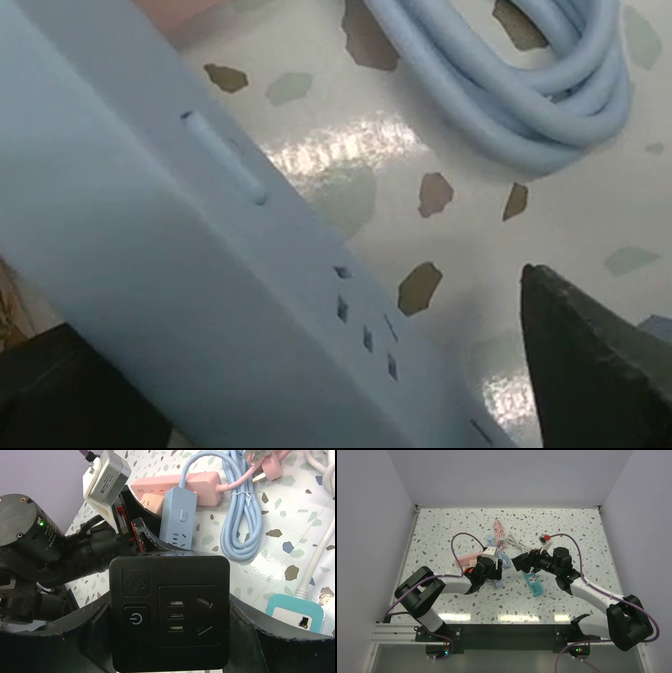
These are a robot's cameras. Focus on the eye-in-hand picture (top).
<question>how far to the blue power strip near column 166, row 193 from the fingertips</question>
<answer>approximately 6.9 cm</answer>
